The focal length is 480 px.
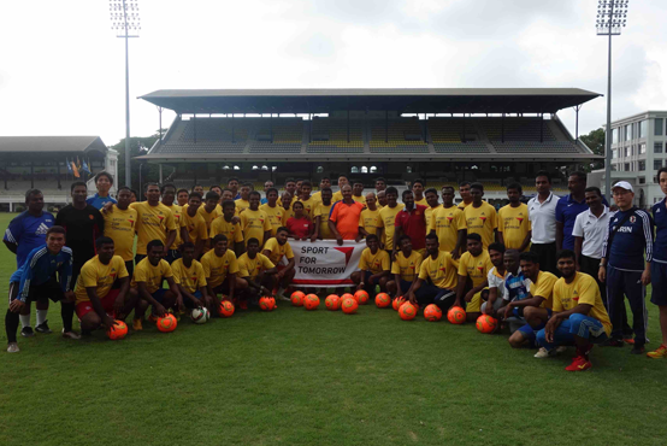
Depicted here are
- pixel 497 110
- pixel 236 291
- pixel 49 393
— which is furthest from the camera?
pixel 497 110

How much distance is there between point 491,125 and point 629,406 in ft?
134

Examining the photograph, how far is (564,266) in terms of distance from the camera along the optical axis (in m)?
5.17

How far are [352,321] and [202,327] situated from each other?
214 cm

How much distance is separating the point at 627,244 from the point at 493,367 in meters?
2.22

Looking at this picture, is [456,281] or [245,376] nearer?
[245,376]

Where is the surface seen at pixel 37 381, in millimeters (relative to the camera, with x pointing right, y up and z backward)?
(-2849, -1525, -4632)

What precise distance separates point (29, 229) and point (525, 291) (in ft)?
20.7

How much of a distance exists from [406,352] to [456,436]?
2.02 meters

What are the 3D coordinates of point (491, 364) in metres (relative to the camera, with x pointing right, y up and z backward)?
(1.68, -1.50, -5.07)

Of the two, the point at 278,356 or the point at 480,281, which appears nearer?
the point at 278,356

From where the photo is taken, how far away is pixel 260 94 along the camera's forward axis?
36.5 metres

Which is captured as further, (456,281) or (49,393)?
(456,281)

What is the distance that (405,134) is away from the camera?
4182 cm

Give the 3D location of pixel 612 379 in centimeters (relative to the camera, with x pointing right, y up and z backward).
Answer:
(274, -153, -470)

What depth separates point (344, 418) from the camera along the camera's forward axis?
3.79 metres

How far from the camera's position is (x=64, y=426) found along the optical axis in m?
3.70

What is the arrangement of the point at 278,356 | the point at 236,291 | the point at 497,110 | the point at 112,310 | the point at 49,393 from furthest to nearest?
the point at 497,110 > the point at 236,291 > the point at 112,310 > the point at 278,356 > the point at 49,393

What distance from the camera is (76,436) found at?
11.6 feet

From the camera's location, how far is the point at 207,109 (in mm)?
40700

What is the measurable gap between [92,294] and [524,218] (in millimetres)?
6025

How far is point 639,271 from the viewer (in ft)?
18.1

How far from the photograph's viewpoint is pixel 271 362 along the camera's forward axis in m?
5.16
